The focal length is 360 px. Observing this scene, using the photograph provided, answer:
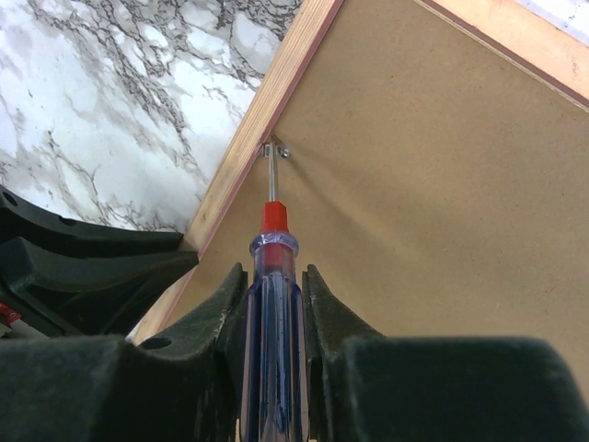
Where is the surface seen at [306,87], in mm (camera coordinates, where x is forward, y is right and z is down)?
(200, 5, -76)

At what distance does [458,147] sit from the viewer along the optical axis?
18.1 centimetres

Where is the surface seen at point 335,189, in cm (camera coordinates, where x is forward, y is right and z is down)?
(21.0, 2.2, -2.0)

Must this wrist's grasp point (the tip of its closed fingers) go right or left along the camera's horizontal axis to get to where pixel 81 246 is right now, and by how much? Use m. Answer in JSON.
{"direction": "left", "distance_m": 0.109}

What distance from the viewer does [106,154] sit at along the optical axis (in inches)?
10.95

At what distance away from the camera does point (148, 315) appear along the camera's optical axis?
0.285 m

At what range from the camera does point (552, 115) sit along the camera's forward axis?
0.163 m

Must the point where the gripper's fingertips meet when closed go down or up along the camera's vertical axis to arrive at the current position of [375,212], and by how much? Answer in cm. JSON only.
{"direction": "up", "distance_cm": 2.6}

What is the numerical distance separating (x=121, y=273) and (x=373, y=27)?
0.592 feet

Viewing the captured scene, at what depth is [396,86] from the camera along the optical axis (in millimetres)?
183

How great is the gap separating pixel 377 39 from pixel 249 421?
0.579 ft

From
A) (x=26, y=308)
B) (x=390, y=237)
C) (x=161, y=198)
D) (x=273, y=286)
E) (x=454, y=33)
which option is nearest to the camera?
(x=273, y=286)

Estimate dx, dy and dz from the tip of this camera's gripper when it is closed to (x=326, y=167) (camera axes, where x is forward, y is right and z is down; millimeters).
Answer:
(59, 22, -52)

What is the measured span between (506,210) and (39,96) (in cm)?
34.4

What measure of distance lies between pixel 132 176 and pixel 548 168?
267mm

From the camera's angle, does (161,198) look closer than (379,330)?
No

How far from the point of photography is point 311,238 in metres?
0.224

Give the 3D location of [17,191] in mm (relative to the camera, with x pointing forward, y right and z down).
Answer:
(331, -261, -29)

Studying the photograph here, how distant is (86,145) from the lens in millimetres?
283

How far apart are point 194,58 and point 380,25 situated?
0.119m

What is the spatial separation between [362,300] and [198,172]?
0.140m

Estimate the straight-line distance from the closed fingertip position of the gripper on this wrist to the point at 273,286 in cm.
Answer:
2.9

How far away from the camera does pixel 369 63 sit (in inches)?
7.26

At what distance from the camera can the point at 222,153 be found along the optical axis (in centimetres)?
24.1

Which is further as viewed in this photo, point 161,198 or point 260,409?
point 161,198

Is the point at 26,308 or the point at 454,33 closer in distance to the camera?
the point at 26,308

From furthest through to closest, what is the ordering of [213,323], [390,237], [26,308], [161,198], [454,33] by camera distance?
1. [161,198]
2. [390,237]
3. [454,33]
4. [26,308]
5. [213,323]
